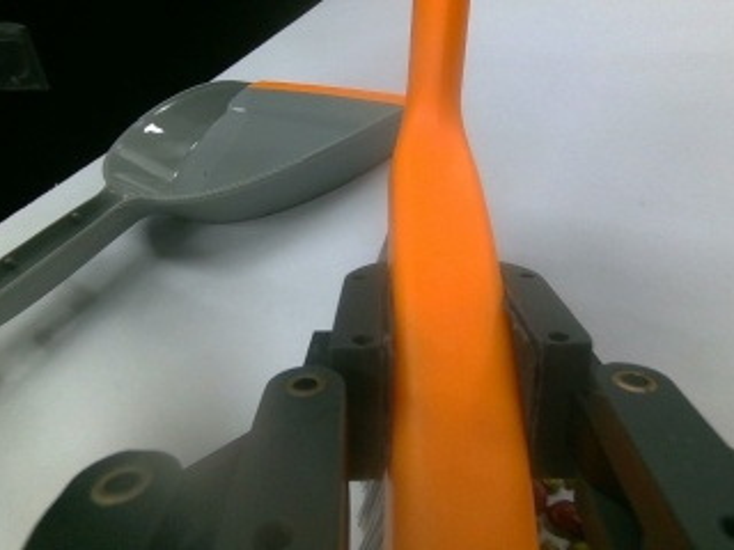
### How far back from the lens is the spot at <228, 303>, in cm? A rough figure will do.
22

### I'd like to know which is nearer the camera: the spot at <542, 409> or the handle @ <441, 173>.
spot at <542, 409>

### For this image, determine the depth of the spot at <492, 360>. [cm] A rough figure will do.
8

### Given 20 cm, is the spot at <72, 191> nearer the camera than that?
no

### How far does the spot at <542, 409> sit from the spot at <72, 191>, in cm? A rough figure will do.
38

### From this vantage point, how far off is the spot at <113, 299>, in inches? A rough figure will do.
10

